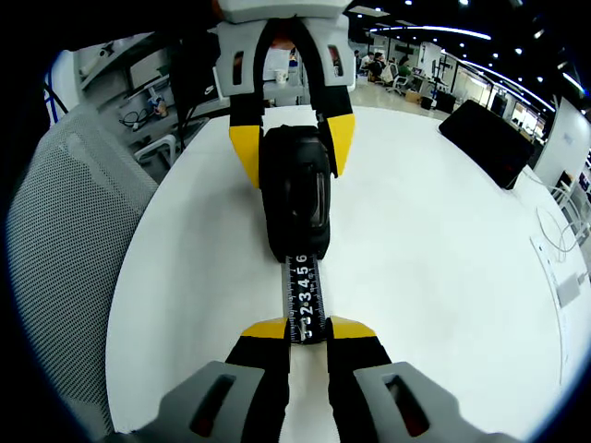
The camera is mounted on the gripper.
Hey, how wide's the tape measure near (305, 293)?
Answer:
About 2.3 centimeters
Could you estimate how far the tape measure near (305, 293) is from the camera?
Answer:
About 12.9 centimeters
